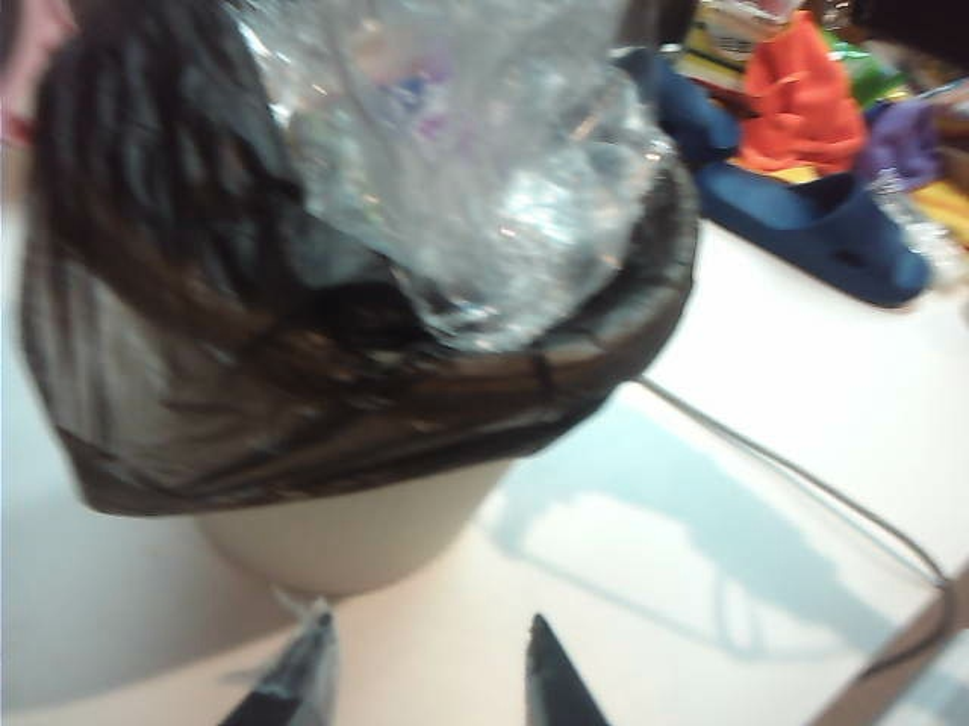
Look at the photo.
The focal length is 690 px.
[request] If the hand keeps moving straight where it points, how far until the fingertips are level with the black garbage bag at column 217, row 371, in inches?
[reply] 3.9 inches forward.
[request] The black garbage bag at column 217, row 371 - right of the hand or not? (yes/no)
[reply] no
